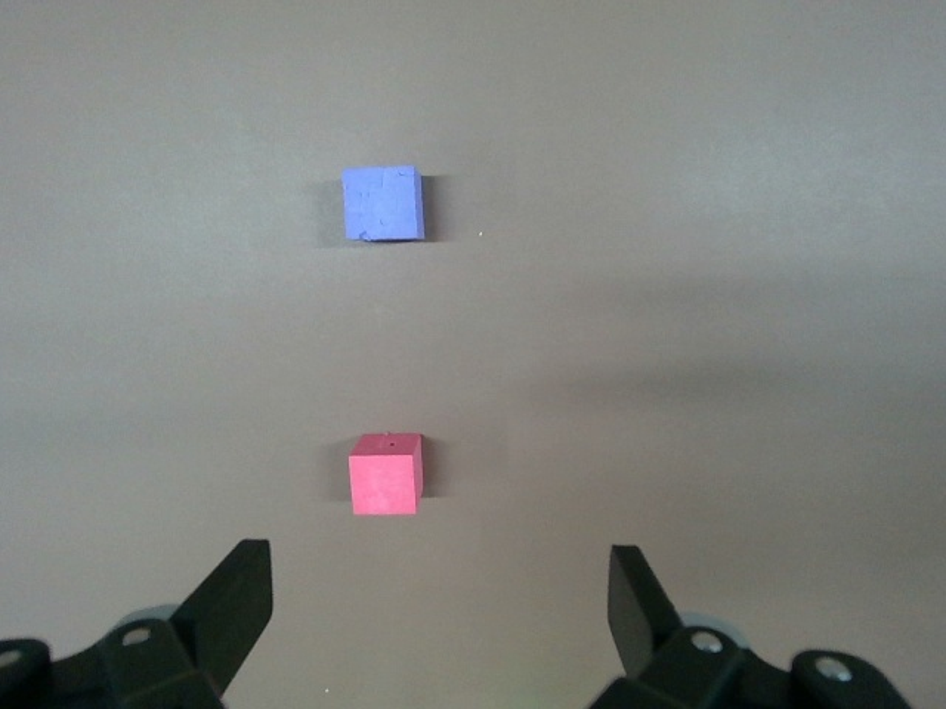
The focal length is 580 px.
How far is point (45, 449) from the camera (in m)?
0.59
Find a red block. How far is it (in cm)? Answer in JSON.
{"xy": [386, 466], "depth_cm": 52.6}
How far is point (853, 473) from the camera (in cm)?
58.3
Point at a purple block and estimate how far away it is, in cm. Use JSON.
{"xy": [382, 195], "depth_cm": 47.9}
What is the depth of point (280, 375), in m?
0.57
